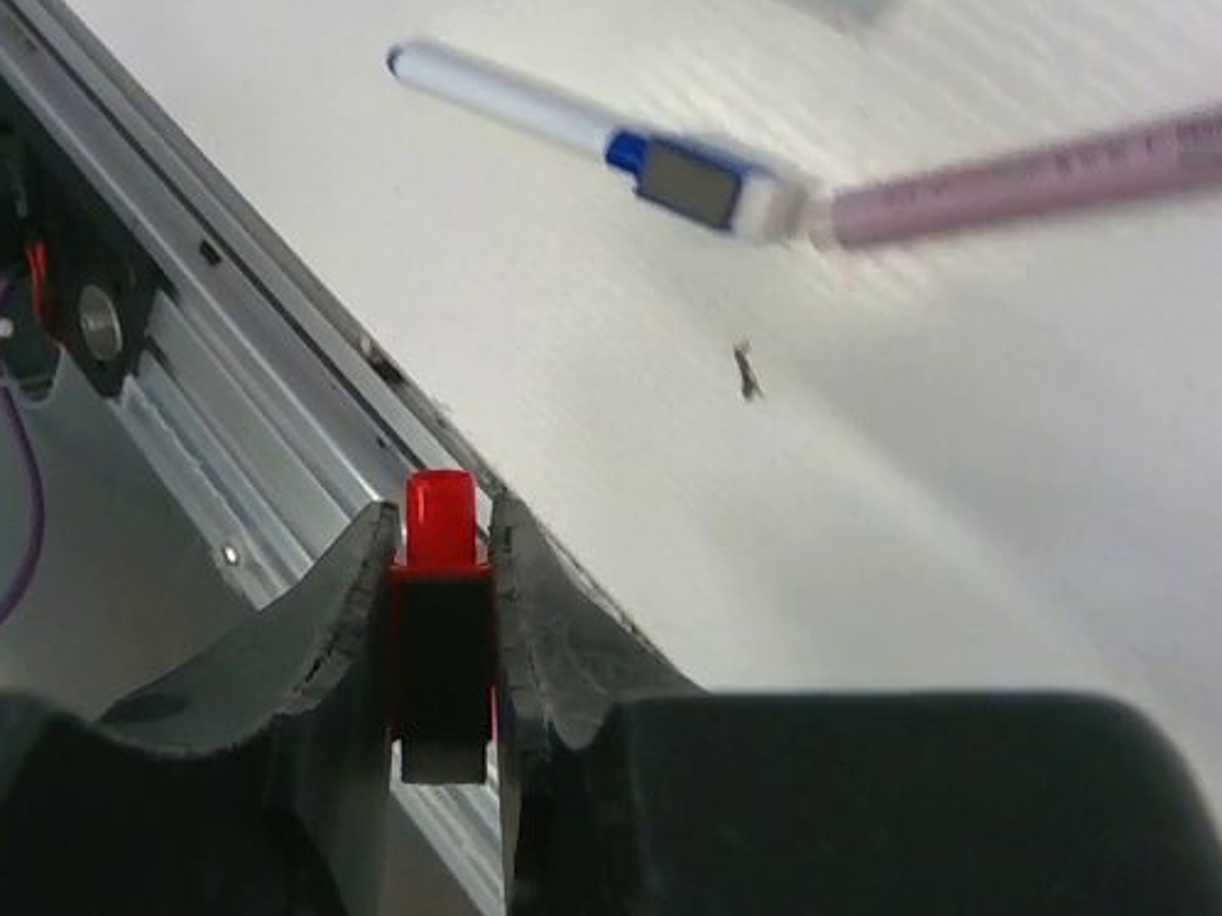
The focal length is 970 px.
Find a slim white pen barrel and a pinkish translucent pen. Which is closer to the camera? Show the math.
Slim white pen barrel: at (432, 69), depth ≈ 23.3 cm
Pinkish translucent pen: at (1203, 150), depth ≈ 13.7 cm
Compare the depths: 13.7 < 23.3
Answer: pinkish translucent pen
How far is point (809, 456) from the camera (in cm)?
19.5
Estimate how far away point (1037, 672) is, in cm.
17.4
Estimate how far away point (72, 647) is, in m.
0.498
